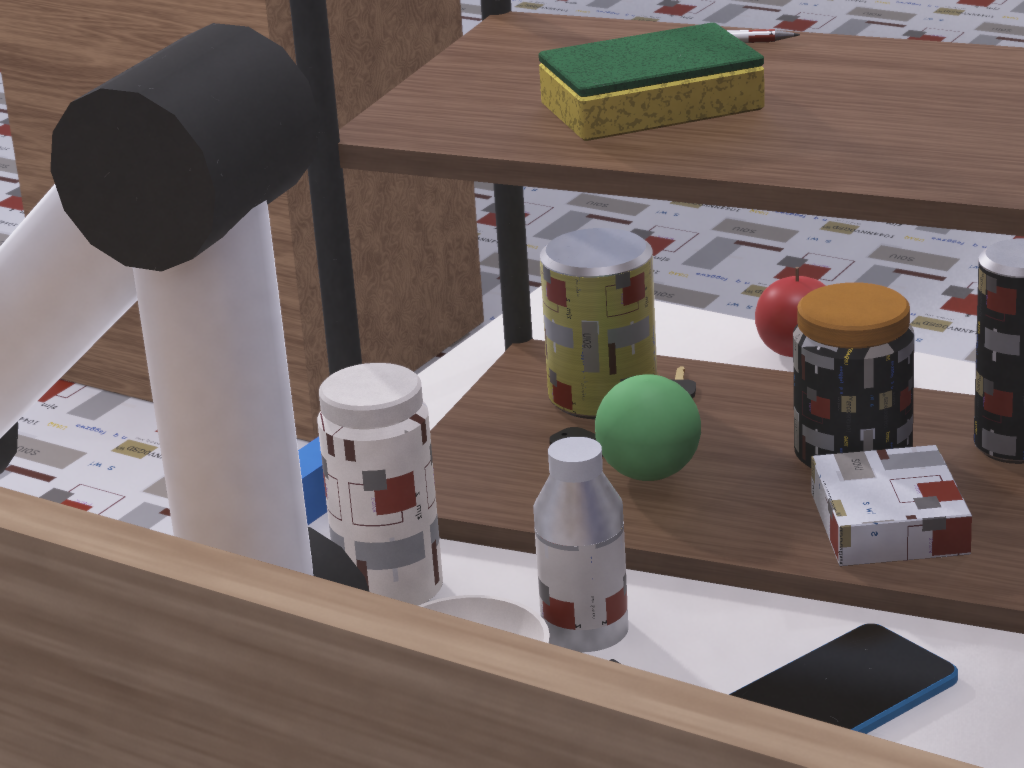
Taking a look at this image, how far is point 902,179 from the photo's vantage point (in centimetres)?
128.2

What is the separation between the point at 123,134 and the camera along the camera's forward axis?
92.3cm

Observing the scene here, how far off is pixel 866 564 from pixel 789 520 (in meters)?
0.069

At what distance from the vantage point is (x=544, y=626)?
1341mm

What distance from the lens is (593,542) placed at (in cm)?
132.5

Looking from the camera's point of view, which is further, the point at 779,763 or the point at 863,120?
the point at 863,120

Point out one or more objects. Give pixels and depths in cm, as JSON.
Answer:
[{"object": "bottle", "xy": [580, 550], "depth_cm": 132.6}, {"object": "can", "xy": [596, 315], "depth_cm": 154.2}]

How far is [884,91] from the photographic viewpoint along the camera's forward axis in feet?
4.616

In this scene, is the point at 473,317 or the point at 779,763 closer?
the point at 779,763

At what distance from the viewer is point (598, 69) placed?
1374 millimetres

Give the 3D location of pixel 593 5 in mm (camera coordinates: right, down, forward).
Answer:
(178, -827, 5203)

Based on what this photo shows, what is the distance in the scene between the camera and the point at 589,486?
4.336ft

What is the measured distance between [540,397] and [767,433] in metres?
0.163

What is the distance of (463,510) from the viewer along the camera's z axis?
4.862 feet

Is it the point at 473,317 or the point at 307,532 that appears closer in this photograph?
the point at 307,532

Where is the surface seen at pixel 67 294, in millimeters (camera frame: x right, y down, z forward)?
(-188, -38, 1006)

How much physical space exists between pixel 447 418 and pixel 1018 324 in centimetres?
38.6

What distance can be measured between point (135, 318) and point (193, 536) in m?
2.538
